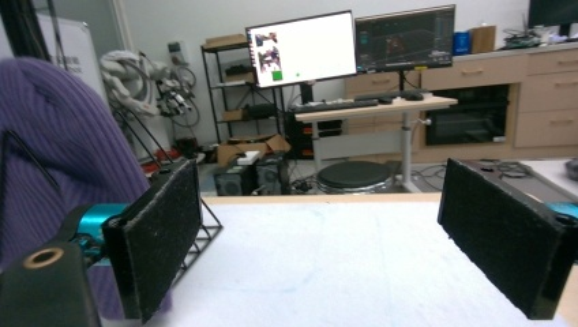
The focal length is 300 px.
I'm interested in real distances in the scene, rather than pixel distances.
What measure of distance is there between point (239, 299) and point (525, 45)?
2.825 metres

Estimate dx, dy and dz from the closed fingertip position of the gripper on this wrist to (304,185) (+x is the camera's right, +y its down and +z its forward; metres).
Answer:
(0.106, 0.168, 2.112)

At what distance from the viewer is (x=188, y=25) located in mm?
3219

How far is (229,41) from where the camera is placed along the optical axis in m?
2.956

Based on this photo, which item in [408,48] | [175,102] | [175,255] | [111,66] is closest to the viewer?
[175,255]

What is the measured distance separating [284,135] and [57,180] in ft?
9.266

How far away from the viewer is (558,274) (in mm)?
64

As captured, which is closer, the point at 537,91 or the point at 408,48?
the point at 408,48

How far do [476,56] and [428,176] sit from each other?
96.2 cm

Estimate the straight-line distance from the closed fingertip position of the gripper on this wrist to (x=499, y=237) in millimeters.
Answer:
60

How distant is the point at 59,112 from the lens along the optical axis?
0.805 feet

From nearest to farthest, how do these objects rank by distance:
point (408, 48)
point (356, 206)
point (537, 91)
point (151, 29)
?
point (356, 206) → point (408, 48) → point (537, 91) → point (151, 29)

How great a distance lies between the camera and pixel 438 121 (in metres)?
2.478

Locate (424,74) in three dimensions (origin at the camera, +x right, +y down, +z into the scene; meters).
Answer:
(1.061, -0.694, 2.314)

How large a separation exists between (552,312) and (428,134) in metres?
2.717

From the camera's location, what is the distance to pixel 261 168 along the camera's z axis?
1819 mm

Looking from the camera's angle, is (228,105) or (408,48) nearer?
(408,48)

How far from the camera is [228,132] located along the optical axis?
352.5cm

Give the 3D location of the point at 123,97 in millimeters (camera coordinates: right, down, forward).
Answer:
(-1419, -559, 2520)

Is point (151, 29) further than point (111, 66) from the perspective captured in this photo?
Yes

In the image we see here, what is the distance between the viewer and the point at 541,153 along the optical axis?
7.582ft

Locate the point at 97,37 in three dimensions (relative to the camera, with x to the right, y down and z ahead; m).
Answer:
(-1.910, -1.248, 2.926)

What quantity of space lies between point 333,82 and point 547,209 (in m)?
3.024

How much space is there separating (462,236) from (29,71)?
33.0 centimetres

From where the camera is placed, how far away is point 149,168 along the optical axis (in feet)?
9.296

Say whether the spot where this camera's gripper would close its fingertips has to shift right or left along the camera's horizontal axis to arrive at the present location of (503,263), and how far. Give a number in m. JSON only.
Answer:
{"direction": "right", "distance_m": 0.046}

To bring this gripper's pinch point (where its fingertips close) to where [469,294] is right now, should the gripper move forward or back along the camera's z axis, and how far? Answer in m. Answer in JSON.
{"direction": "forward", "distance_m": 0.142}
